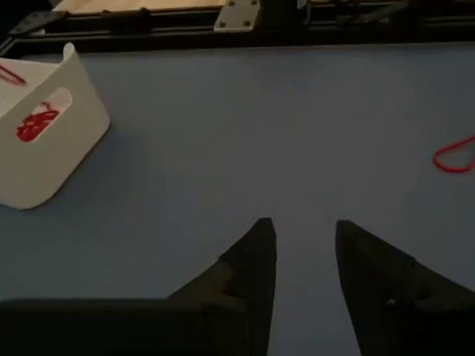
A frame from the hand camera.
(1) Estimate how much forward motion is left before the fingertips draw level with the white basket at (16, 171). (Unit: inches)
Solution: 5.3 in.
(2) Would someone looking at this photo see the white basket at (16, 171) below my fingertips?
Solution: No.
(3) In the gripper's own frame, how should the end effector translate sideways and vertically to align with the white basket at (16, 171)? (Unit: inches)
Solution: 8.4 in to the left; 0.8 in down.
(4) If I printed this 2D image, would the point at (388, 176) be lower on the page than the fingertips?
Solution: No.
